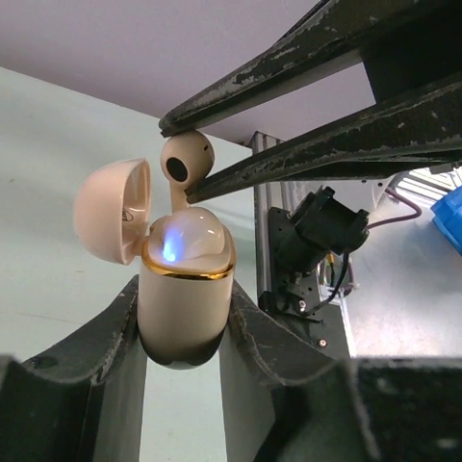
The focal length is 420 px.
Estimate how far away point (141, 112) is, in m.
0.799
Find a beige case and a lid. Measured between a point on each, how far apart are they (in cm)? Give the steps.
Beige case: at (183, 322), depth ≈ 9.2 cm
Lid: at (112, 210), depth ≈ 8.9 cm
Gap in the image plane ≈ 2.9 cm
Depth gap = 9.2 − 8.9 = 0.3 cm
Straight-line distance = √(gap in the image plane² + depth gap²) = √(2.9² + 0.3²) = 2.9 cm
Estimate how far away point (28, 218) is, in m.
0.522
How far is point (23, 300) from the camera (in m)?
0.451
